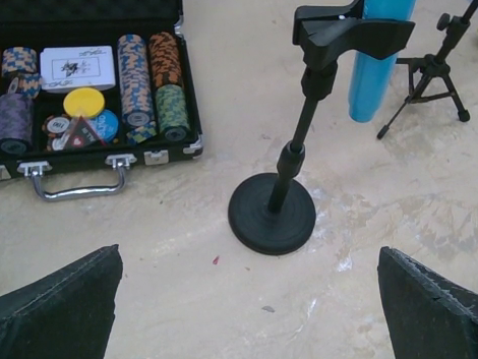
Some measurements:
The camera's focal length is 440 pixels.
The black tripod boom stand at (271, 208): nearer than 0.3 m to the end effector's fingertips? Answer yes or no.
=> No.
